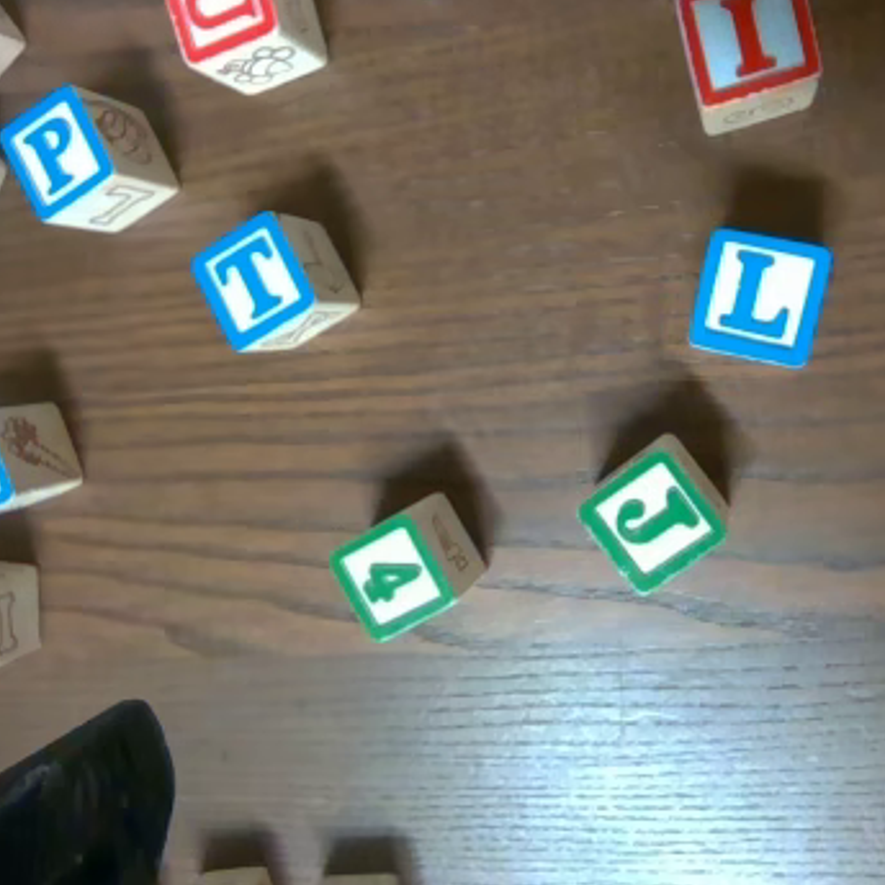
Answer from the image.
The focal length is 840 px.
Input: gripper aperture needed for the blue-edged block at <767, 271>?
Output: About 3.0 cm, judging by the image.
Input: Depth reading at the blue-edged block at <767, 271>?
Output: It's roughly 20.7 cm from the lens.
